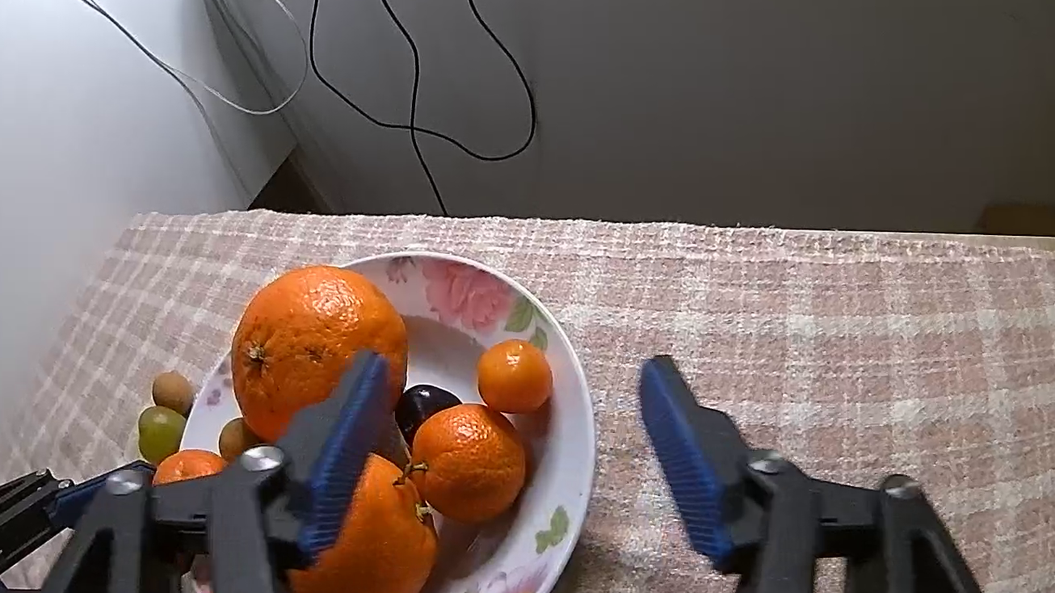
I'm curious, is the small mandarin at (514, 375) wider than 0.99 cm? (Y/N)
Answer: Y
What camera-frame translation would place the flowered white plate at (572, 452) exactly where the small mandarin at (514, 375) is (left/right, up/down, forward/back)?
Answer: left by 1.7 cm, then up by 2.4 cm, then forward by 0.5 cm
